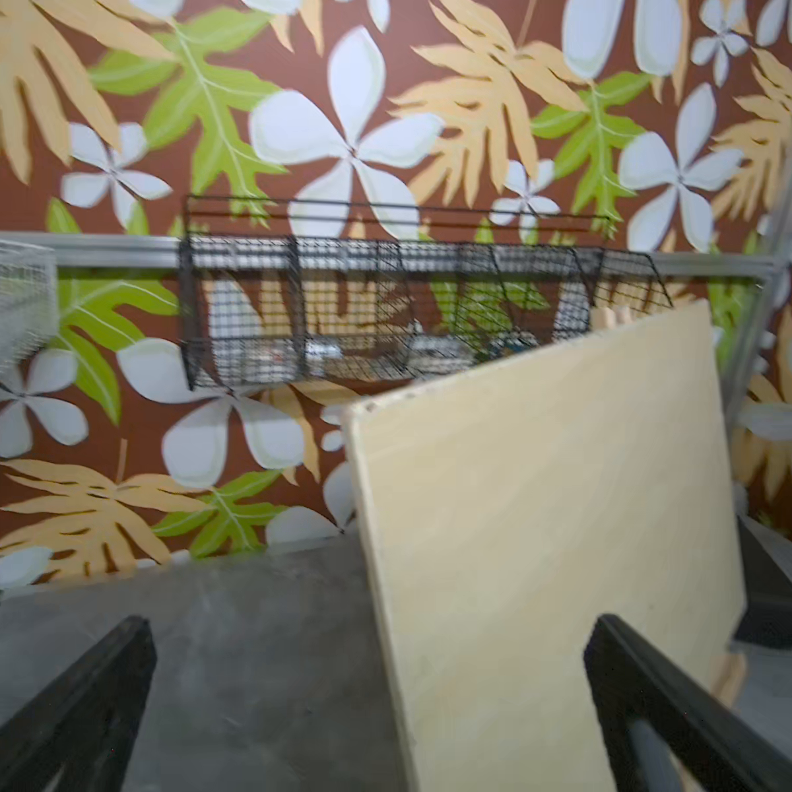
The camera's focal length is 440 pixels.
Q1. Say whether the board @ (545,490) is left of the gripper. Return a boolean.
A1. False

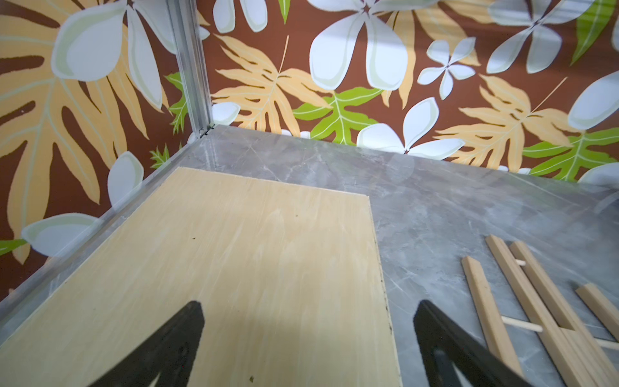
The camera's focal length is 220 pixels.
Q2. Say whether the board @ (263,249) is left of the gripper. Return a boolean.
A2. True

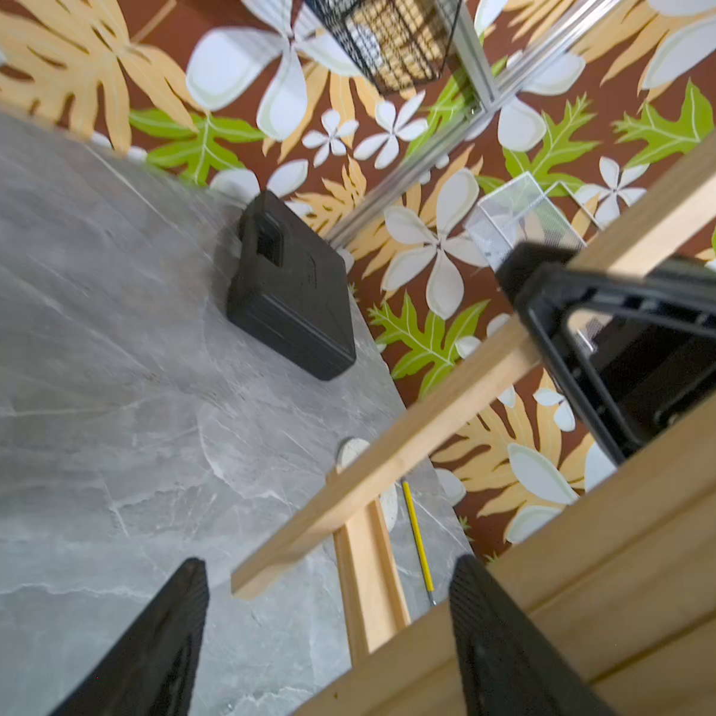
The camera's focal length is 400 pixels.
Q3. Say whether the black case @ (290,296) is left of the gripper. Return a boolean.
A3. True

